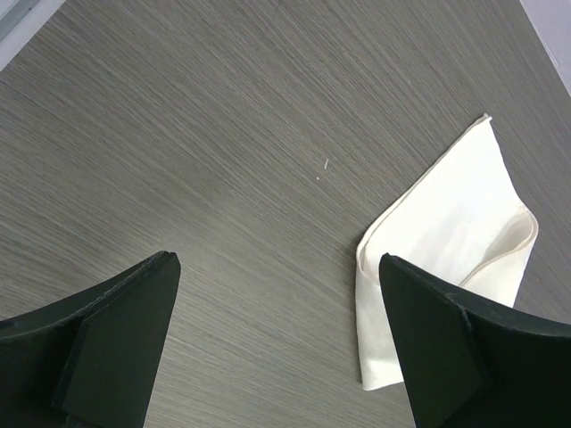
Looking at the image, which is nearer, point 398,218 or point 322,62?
point 322,62

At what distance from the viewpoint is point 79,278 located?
0.26 m

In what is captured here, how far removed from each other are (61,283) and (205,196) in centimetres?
12.7

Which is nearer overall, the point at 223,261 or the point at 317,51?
the point at 223,261

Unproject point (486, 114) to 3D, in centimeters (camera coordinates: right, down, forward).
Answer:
(26.4, -13.4, 45.8)

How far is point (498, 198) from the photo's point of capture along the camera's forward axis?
19.03 inches

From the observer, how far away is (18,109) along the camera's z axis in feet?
0.78

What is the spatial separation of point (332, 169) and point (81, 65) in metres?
0.23

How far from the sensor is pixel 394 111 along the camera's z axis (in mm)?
389

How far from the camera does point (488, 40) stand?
0.45 meters

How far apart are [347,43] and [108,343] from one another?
1.158 feet

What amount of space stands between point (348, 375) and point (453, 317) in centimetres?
34.8

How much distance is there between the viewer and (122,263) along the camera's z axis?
0.28m

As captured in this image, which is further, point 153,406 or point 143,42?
point 153,406

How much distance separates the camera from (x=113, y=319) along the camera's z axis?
0.300ft

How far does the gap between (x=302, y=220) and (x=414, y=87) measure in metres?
0.21

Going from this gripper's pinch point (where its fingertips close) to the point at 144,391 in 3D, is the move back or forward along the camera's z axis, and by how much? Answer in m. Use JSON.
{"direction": "back", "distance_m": 0.037}

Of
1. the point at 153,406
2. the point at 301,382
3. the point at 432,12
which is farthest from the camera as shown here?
the point at 432,12

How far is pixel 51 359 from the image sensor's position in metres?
0.07

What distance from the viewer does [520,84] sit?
0.48 m

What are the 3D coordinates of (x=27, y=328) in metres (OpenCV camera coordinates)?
(-0.051, 0.022, 0.068)

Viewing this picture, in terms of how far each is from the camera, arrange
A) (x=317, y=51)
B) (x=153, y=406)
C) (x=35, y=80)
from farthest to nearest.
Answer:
(x=317, y=51) → (x=153, y=406) → (x=35, y=80)

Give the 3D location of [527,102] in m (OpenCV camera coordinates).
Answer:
(0.347, -0.162, 0.497)

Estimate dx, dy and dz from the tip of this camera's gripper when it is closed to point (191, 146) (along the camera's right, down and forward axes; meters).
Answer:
(-0.076, -0.076, 0.144)

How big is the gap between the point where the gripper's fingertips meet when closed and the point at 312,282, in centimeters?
21.9

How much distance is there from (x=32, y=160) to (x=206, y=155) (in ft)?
0.41

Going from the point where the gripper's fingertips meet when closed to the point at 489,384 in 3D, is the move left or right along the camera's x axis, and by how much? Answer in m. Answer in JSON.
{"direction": "right", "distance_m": 0.045}
